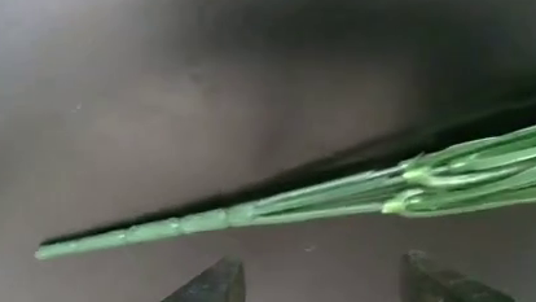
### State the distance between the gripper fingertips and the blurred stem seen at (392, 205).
2.8 centimetres

